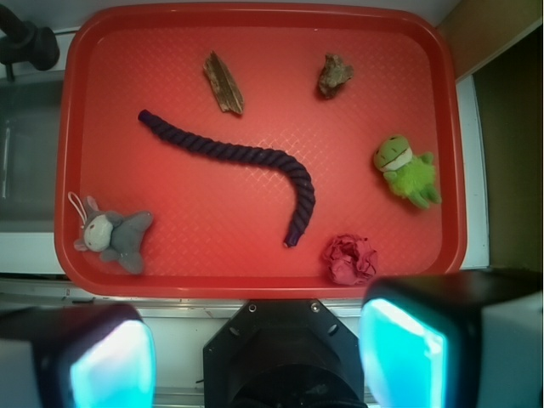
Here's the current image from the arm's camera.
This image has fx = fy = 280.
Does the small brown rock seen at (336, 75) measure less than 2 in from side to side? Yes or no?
Yes

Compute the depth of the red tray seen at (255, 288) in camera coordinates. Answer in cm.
Roughly 26.0 cm

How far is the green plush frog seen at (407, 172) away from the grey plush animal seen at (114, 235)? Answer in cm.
Roughly 28.4 cm

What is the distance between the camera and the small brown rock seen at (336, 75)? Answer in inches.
Roughly 10.4 in

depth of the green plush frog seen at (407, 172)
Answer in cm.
Roughly 26.7 cm

